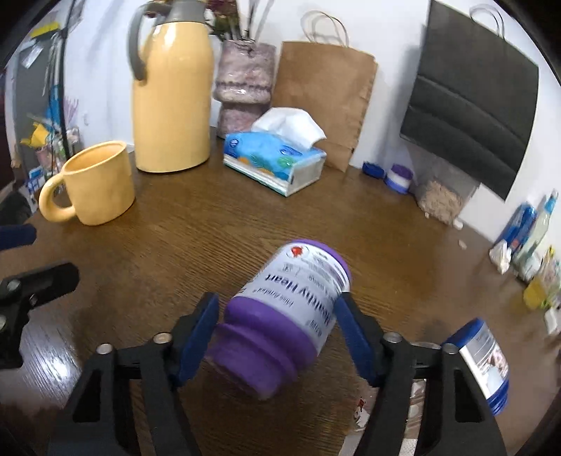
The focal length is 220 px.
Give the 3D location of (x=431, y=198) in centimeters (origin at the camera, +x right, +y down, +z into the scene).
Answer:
(30.4, -7.8, 34.3)

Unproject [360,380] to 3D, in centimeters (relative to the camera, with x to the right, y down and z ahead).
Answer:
(6.3, 10.8, 12.8)

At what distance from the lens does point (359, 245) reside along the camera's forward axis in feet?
0.81

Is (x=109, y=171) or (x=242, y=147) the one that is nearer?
(x=109, y=171)

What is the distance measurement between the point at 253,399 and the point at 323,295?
8.4 centimetres

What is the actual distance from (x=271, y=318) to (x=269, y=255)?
117mm

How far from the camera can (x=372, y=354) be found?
6.6 cm

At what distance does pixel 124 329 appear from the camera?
0.12 m

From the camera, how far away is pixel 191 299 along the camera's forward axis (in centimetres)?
16.0

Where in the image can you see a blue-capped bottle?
[483,361]

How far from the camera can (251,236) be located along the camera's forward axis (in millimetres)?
227

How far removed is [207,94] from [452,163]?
1.367 feet

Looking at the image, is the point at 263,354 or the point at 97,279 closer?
the point at 263,354

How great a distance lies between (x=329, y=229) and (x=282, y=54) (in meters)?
0.40

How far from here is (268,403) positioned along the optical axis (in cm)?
11.1

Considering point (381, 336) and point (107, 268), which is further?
point (107, 268)

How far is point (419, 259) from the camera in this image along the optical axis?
0.25m

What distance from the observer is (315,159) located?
11.84 inches
